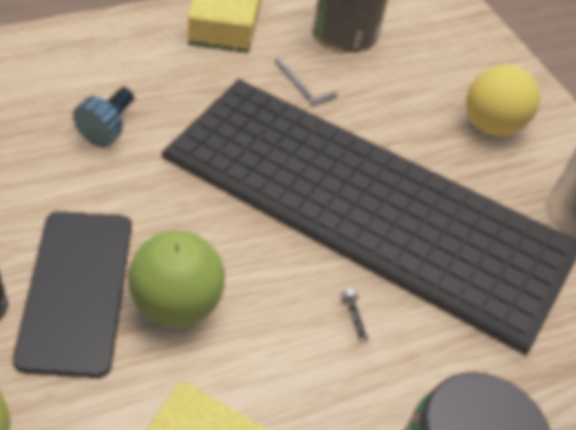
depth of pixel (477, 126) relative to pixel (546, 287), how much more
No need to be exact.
12cm
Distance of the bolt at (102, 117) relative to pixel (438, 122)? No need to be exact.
33cm
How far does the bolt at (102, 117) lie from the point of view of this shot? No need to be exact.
69cm
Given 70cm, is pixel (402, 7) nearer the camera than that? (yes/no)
No
